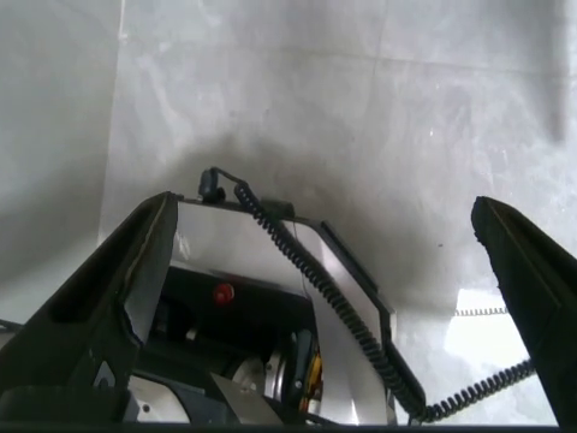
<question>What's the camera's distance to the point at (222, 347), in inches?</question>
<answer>About 23.2 in.</answer>
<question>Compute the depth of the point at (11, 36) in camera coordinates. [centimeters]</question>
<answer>About 61.9 cm.</answer>
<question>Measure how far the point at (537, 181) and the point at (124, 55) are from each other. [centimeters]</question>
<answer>About 81.3 cm.</answer>
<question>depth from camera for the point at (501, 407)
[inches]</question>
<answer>About 26.0 in.</answer>
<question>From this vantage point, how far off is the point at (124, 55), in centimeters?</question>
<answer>About 81.7 cm.</answer>
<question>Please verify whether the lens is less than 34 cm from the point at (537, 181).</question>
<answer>No.</answer>
